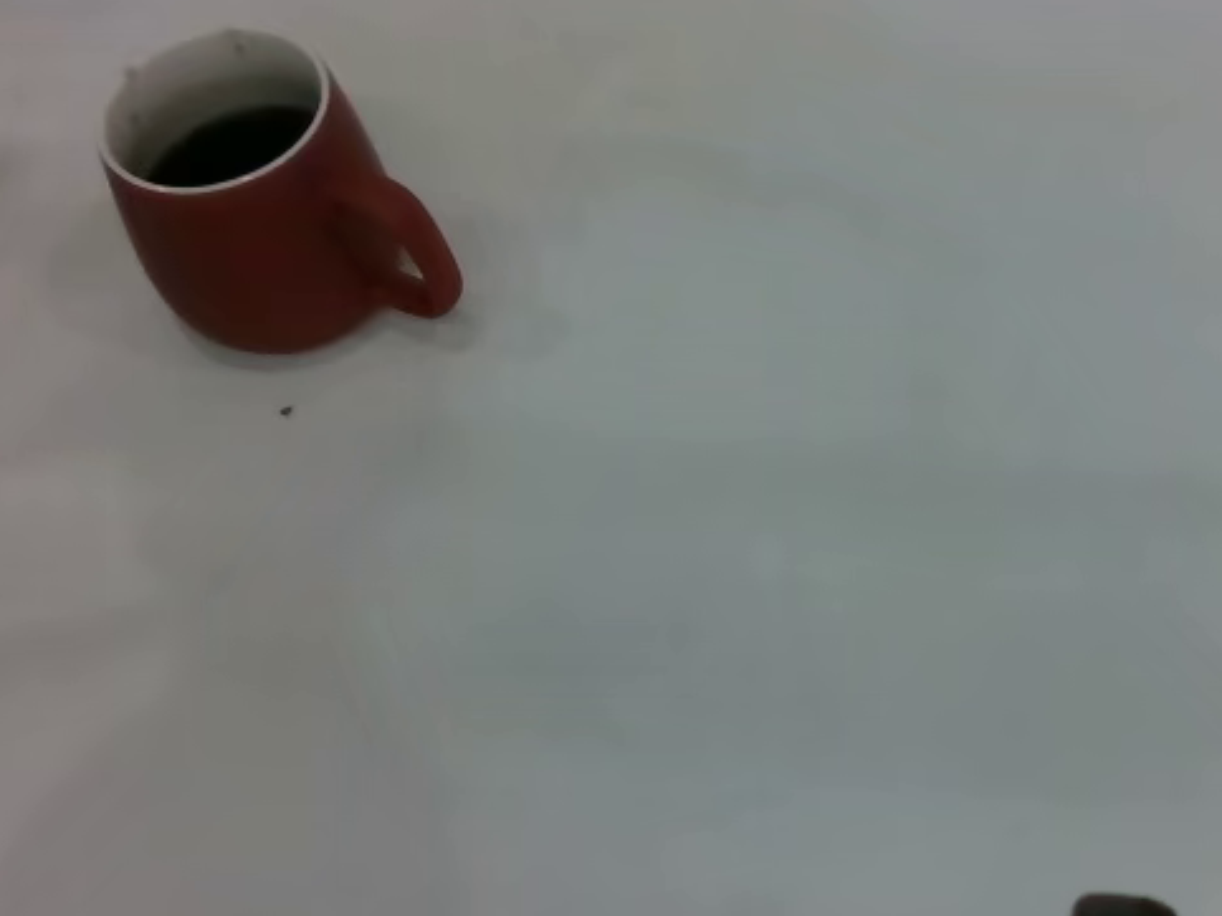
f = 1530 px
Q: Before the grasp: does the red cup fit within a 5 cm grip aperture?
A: No
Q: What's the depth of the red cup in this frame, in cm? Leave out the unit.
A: 47.5
